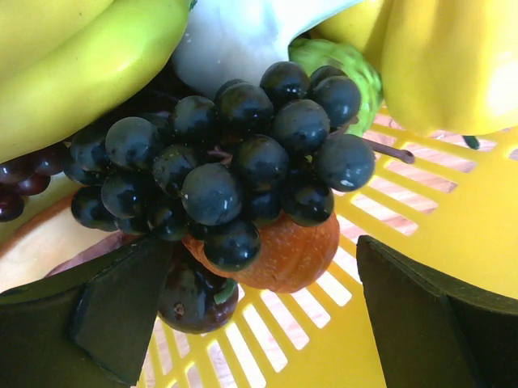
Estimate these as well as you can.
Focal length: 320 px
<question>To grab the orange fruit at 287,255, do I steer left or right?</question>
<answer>right</answer>
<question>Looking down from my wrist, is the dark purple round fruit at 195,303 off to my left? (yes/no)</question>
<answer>yes</answer>
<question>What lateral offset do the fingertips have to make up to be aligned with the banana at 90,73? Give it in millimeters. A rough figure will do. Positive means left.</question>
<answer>52</answer>
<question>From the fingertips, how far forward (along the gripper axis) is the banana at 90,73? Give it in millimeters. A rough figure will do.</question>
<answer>6</answer>
